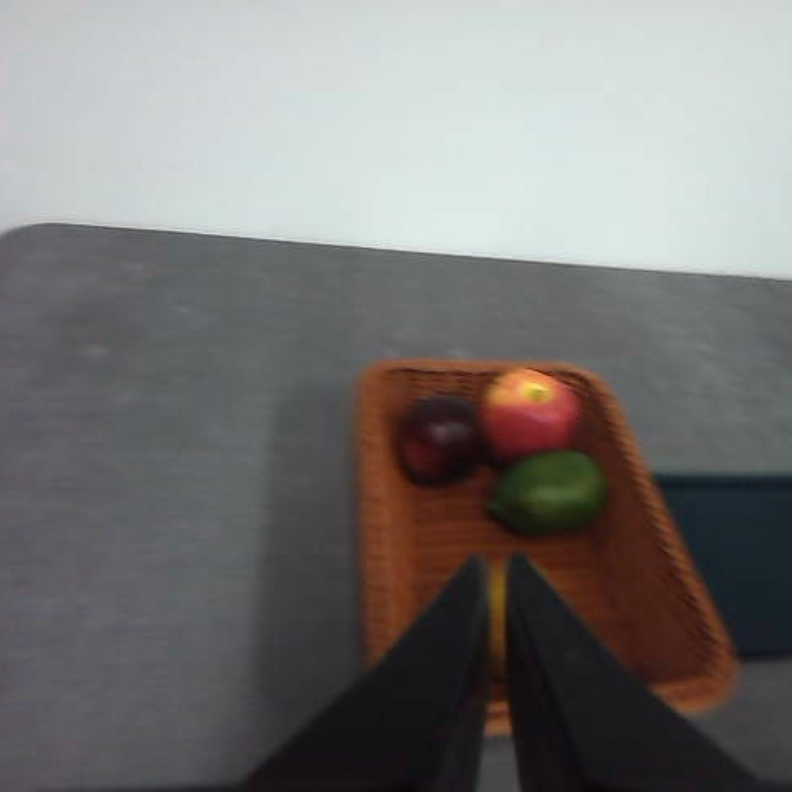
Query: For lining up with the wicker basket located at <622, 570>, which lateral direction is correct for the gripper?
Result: right
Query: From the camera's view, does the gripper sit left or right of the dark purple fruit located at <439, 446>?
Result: right
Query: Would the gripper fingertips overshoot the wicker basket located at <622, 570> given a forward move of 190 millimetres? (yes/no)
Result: no
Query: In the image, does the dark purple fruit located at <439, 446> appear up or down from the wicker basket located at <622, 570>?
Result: up
